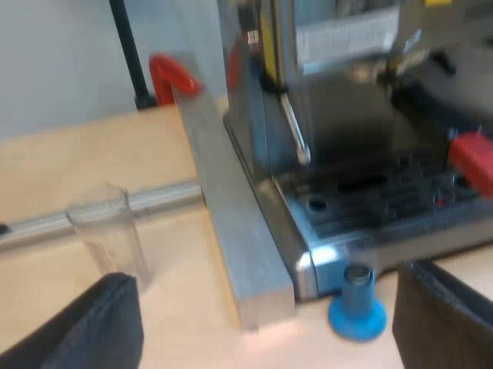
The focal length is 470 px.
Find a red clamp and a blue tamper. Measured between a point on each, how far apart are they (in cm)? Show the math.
Red clamp: at (173, 77), depth: about 70.4 cm
Blue tamper: at (357, 304), depth: about 38.1 cm
Difference in the image plane: about 33.6 cm
Depth difference = 70.4 - 38.1 = 32.3 cm
Total distance = sqrt(difference in the image plane^2 + depth difference^2) = sqrt(33.6^2 + 32.3^2) = 46.6 cm
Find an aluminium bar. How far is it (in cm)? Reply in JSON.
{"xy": [231, 223], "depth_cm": 46.0}
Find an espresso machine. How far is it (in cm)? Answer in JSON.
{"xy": [339, 138], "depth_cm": 48.9}
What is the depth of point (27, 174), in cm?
65.1
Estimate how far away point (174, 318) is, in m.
0.440
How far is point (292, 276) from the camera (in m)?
0.409
